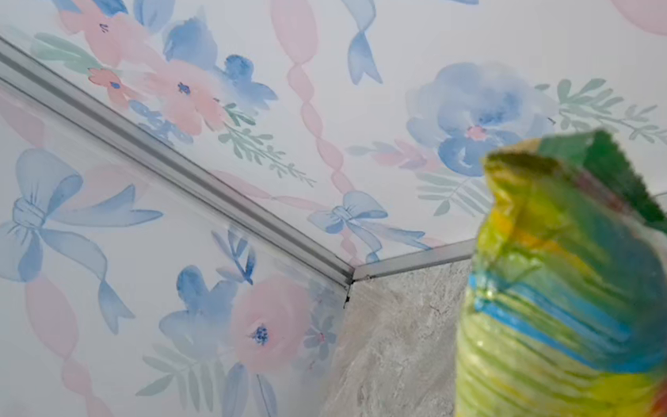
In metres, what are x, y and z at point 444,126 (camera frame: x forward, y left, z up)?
(0.556, -0.116, 0.077)

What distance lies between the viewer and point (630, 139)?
0.47m

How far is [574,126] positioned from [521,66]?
80mm

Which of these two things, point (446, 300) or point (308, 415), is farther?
point (308, 415)

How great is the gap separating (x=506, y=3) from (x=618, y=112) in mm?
138

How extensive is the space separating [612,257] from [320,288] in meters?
0.82

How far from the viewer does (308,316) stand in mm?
865

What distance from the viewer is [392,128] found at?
590 mm

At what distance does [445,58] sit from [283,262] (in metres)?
0.46

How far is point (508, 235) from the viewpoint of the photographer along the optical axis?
78mm

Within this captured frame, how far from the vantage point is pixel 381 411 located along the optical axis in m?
0.65

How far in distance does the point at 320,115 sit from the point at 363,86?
75 millimetres

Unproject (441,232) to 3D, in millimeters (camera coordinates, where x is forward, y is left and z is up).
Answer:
(712, -146, -31)

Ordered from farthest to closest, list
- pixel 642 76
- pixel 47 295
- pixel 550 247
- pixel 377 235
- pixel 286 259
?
pixel 286 259
pixel 377 235
pixel 47 295
pixel 642 76
pixel 550 247

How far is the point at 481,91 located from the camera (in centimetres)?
50.1

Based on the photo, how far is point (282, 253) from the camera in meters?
0.86

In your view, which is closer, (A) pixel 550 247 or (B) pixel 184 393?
(A) pixel 550 247

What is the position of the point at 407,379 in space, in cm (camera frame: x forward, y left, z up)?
(64.2, -9.1, -19.9)

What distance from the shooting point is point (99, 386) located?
676 mm

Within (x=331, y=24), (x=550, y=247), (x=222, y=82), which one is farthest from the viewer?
(x=222, y=82)

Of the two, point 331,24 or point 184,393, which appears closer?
point 331,24

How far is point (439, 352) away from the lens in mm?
622

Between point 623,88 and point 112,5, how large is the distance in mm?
476
